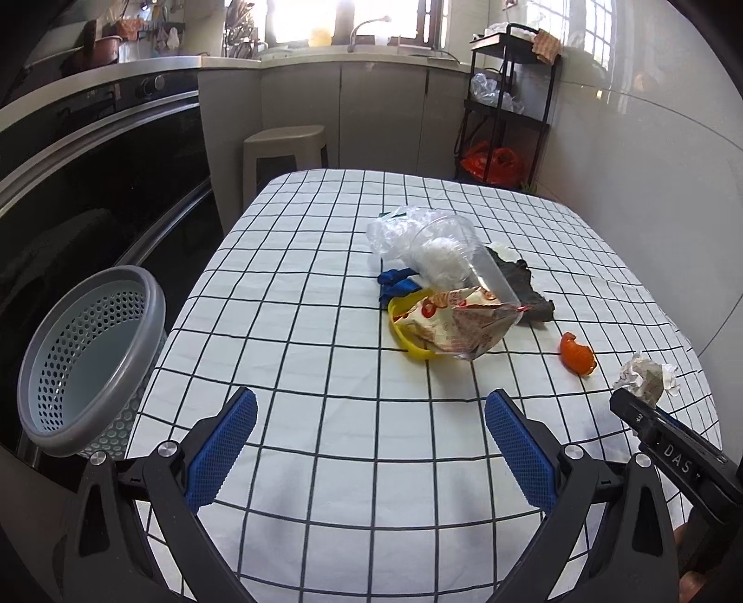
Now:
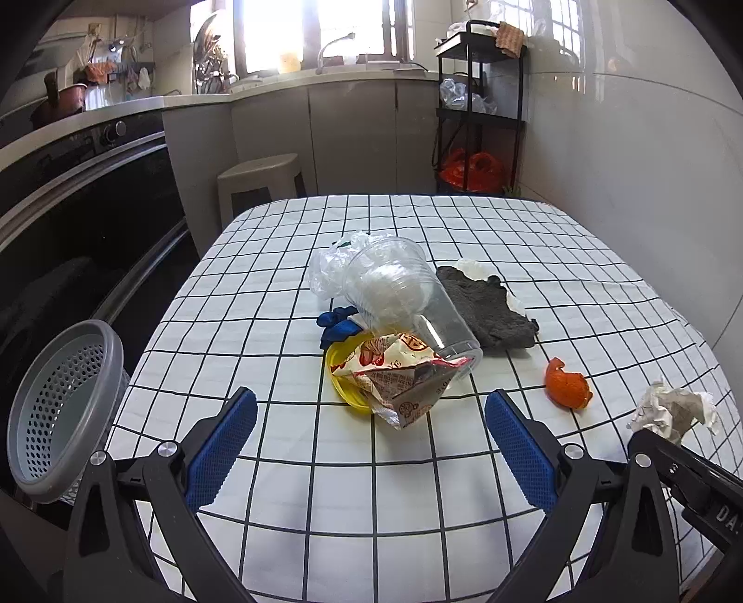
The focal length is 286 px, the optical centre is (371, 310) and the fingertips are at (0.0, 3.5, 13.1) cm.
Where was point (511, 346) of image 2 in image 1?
[533, 319]
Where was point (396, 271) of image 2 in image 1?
[456, 243]
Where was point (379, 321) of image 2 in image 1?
[435, 283]
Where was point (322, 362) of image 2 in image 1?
[379, 315]
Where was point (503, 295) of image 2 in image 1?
[528, 276]
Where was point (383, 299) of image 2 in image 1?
[441, 264]
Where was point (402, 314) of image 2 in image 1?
[456, 278]
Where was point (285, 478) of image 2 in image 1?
[353, 412]
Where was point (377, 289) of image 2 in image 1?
[437, 255]
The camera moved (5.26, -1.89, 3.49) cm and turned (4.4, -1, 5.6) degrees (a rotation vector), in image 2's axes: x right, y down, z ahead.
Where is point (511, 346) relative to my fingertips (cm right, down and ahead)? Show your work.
In image 1: (533, 319)
Lens distortion: too large to triangulate
Depth by eye ≈ 21.2 cm
Right of the camera ≈ 11.4 cm
Down from the camera ≈ 3.0 cm
Offset = (right, down, depth) - fingertips = (11.4, 3.0, 21.2) - (0.0, 3.5, 13.1) = (11.4, -0.5, 8.1) cm
Between the fingers? no
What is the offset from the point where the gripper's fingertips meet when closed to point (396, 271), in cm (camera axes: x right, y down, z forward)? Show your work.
In image 1: (456, 243)
Lens distortion: too large to triangulate
Depth by eye ≈ 18.9 cm
Right of the camera = (x - centre x) × depth / focal length = (396 - 371) × 18.9 / 286 = 1.7 cm
Down from the camera = (y - centre y) × depth / focal length = (271 - 310) × 18.9 / 286 = -2.6 cm
Offset = (right, down, depth) - fingertips = (1.7, -2.6, 18.9) - (0.0, 3.5, 13.1) = (1.7, -6.1, 5.8) cm
Between the fingers? no
